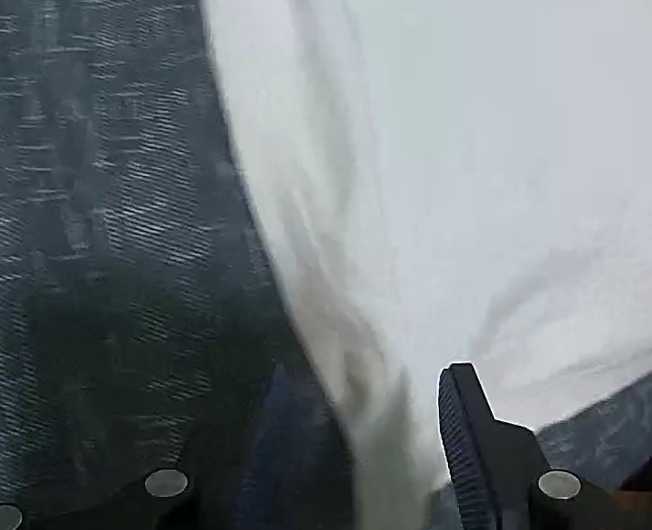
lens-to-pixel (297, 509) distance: 170 millimeters
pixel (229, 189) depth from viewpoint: 175 millimeters
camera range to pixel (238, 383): 167 millimeters
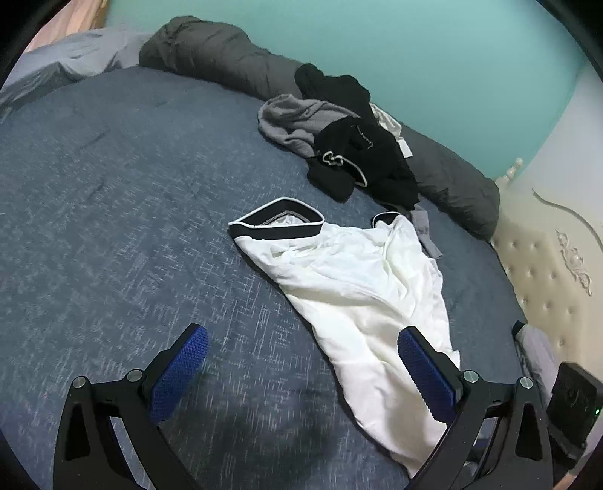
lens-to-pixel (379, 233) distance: 408 millimeters
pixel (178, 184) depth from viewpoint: 275 millimeters
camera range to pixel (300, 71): 637 millimeters
